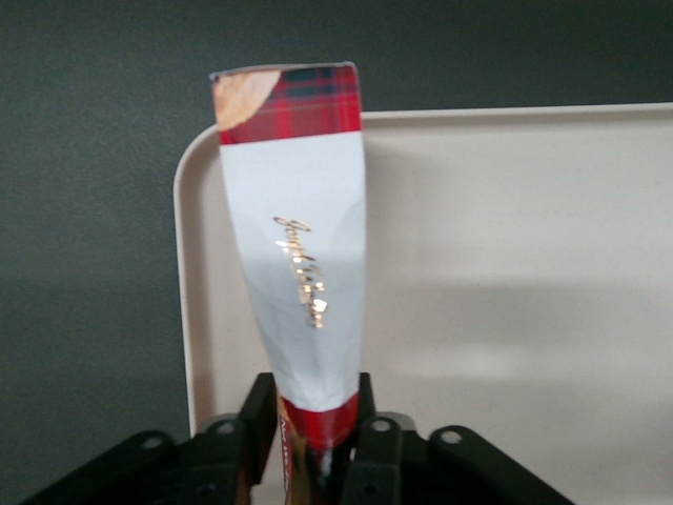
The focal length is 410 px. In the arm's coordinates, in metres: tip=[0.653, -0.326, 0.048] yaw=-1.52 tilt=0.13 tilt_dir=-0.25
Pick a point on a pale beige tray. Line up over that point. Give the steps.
Pale beige tray: pixel (505, 262)
Going straight down, the gripper lands at: (309, 388)
Gap right in the image ~ 0.098 m
Gap up in the image ~ 0.047 m
Image right, in the arm's axes = (cos(yaw), sin(yaw)) = (cos(-1.52), sin(-1.52)) = (0.051, -0.999)
Image up, in the arm's axes = (-sin(yaw), cos(yaw)) = (0.999, 0.051)
Move = gap right * image right + gap up * image up = 0.098 * (0.051, -0.999) + 0.047 * (0.999, 0.051) = (0.052, -0.096) m
Goal = tip + move = (0.653, -0.326) + (0.052, -0.096) = (0.705, -0.422) m
Length of the move = sqrt(0.052**2 + (-0.096)**2) = 0.109 m
Already lined up (within 0.02 m)? 0.109 >= 0.02, so no
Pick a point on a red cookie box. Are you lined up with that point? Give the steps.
Red cookie box: pixel (300, 242)
Going straight down, the gripper lands at: (309, 388)
Gap right in the image ~ 0.001 m
Gap up in the image ~ 0.058 m
Image right, in the arm's axes = (cos(yaw), sin(yaw)) = (cos(-1.52), sin(-1.52)) = (0.051, -0.999)
Image up, in the arm's axes = (-sin(yaw), cos(yaw)) = (0.999, 0.051)
Move = gap right * image right + gap up * image up = 0.001 * (0.051, -0.999) + 0.058 * (0.999, 0.051) = (0.058, 0.002) m
Goal = tip + move = (0.653, -0.326) + (0.058, 0.002) = (0.711, -0.324) m
Length of the move = sqrt(0.058**2 + 0.002**2) = 0.058 m
Lined up (within 0.02 m)? 0.058 >= 0.02, so no
